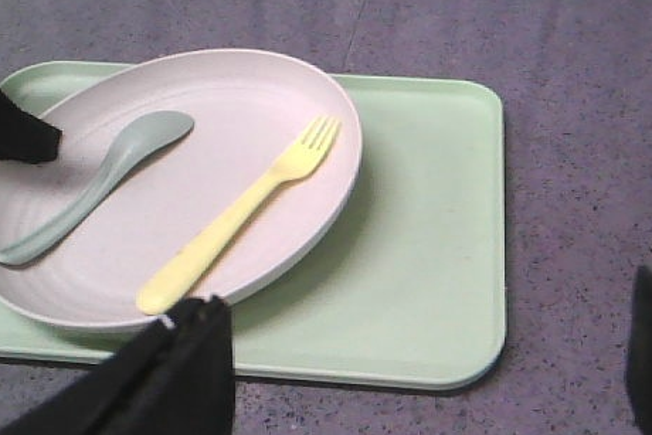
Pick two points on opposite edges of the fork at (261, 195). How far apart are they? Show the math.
Real span ≈ 17.4 cm
Edge pixels: (142, 311), (339, 120)
Apparent span = √((339 - 142)² + (311 - 120)²) = 274 px
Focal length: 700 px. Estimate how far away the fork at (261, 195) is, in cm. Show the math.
Distance = focal length × real span / apparent span = 700 × 17.4 / 274 = 44.5 cm
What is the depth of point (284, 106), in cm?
49.7
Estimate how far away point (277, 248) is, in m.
0.408
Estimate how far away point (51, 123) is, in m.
0.457
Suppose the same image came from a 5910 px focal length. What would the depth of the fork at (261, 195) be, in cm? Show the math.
Distance = focal length × real span / apparent span = 5910 × 17.4 / 274 = 375.3 cm
